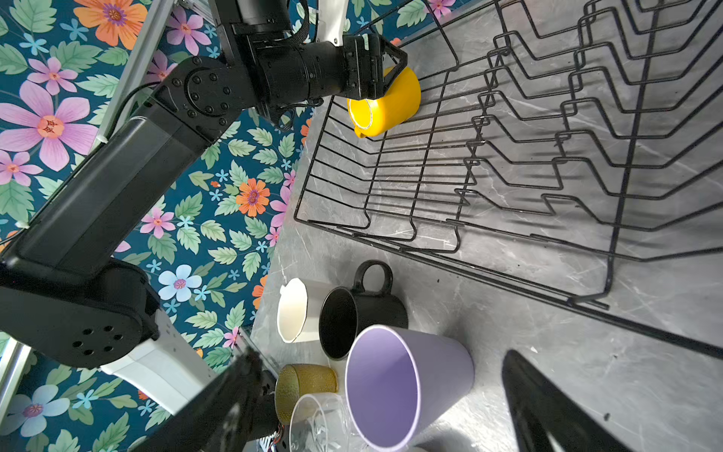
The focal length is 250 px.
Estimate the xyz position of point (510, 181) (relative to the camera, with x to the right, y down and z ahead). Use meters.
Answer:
(0.160, -0.042, 0.307)

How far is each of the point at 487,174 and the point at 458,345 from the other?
0.200 meters

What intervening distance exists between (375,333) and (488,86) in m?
0.325

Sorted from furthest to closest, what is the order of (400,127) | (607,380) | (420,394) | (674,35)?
(400,127) > (674,35) > (607,380) > (420,394)

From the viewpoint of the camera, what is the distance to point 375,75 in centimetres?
32.0

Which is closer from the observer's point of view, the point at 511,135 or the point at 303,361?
the point at 511,135

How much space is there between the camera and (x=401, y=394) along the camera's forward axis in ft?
0.883

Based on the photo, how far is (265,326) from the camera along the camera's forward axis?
2.101 feet

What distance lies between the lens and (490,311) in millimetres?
289

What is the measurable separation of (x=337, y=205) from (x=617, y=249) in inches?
17.61

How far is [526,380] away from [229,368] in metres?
0.091

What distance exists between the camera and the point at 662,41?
24.2 centimetres

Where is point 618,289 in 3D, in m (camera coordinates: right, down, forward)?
(0.210, 0.059, 0.222)

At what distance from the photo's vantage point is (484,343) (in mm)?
285

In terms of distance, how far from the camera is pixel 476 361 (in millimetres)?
286

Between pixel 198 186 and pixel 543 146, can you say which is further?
pixel 198 186

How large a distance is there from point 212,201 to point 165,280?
21.0cm

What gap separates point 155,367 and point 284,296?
0.163m

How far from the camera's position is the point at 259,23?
25.1 cm

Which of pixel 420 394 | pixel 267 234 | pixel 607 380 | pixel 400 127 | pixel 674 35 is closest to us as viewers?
pixel 420 394

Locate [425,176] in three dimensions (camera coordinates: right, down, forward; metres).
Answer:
(0.074, -0.061, 0.398)

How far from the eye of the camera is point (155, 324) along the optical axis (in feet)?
0.976

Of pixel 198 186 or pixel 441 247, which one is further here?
pixel 198 186
